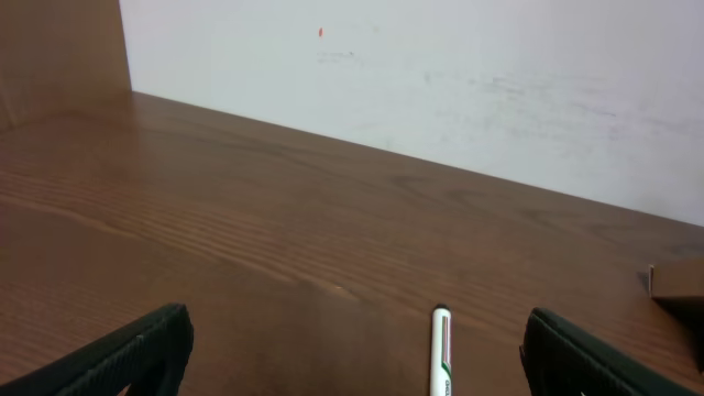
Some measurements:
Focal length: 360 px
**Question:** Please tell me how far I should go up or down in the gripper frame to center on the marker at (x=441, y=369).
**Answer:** 155mm down

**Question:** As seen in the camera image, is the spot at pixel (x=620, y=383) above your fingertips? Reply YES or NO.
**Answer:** NO

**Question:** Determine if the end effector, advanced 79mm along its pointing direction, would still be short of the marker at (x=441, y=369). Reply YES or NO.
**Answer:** YES

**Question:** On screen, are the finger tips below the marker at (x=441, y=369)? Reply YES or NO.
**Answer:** NO

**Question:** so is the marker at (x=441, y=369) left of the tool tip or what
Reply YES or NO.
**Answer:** NO

